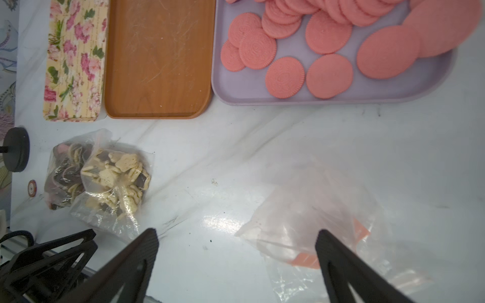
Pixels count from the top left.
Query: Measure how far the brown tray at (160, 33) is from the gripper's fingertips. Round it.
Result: 30 cm
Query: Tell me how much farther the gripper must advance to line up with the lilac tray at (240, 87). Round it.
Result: 16 cm
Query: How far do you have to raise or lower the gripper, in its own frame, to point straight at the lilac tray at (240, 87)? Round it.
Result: 5 cm up
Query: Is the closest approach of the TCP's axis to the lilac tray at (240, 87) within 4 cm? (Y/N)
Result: N
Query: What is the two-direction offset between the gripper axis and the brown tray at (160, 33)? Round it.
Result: 12 cm left and 12 cm up
